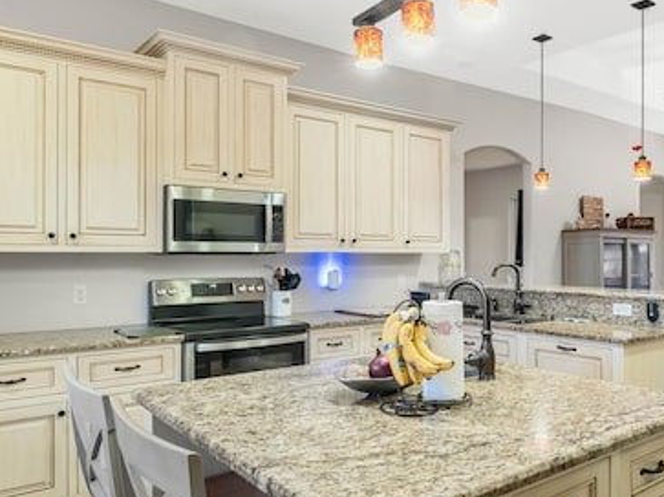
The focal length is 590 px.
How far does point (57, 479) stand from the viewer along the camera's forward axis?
2.88m

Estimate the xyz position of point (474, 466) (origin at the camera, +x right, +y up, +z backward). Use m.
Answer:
(0.29, -0.44, -1.17)

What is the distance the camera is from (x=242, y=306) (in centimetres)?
397

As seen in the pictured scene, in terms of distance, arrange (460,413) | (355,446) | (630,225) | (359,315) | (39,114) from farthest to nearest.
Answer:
(630,225) → (359,315) → (39,114) → (460,413) → (355,446)

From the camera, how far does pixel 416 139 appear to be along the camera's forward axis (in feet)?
14.8

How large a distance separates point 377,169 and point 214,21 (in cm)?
147

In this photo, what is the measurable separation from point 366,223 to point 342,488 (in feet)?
10.6

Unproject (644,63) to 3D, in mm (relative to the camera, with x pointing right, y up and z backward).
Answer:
(2902, 1718, -5268)

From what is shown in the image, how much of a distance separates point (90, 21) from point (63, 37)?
0.20 metres

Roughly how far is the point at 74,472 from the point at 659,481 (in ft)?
8.39

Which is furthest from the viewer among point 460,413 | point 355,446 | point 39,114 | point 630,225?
point 630,225

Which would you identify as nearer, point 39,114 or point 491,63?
point 39,114

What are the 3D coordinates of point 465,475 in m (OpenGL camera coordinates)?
(0.26, -0.44, -1.13)

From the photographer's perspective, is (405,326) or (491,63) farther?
(491,63)

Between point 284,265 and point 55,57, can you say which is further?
point 284,265

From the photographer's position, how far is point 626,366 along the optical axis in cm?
296

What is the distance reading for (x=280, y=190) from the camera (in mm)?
3760

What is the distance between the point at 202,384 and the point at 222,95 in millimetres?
2031

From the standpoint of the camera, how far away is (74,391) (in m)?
1.59

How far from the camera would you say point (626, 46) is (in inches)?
192

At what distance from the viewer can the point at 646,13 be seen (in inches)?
148

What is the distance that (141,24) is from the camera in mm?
3711

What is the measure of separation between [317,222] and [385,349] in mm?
2446
